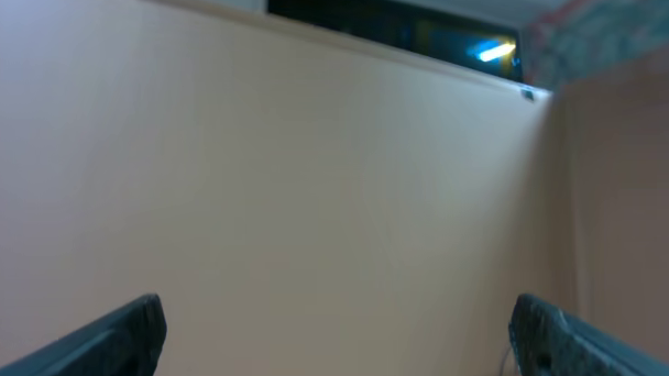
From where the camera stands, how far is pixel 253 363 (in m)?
0.633

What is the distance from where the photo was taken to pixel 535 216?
3.057 ft

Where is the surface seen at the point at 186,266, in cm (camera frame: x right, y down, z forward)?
(-25.0, 13.3, 60.7)

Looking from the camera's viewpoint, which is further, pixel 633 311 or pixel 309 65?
pixel 633 311

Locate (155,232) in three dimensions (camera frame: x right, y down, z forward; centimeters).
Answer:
(-29.6, 7.4, 59.5)

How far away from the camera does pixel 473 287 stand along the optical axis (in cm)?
83.3

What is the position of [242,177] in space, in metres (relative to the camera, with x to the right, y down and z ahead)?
(-0.168, -0.019, 0.658)

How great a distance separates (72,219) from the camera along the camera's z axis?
1.817ft

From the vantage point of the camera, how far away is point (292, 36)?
725mm

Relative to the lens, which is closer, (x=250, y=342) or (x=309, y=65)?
(x=250, y=342)

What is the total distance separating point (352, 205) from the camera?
736mm

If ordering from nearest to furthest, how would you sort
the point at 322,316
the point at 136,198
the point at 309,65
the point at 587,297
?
1. the point at 136,198
2. the point at 322,316
3. the point at 309,65
4. the point at 587,297

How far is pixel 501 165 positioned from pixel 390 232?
1.221 feet

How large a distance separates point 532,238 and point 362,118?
559mm

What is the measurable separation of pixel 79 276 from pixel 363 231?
49.1 cm

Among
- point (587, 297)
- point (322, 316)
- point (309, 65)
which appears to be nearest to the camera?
point (322, 316)

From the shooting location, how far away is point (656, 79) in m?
0.840

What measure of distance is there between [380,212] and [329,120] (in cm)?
22.1

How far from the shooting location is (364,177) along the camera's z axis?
2.468 feet

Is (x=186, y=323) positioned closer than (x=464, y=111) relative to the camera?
Yes

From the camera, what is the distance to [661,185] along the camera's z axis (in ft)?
2.664

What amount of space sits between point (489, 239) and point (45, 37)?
959 mm

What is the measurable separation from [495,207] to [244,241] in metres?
0.613
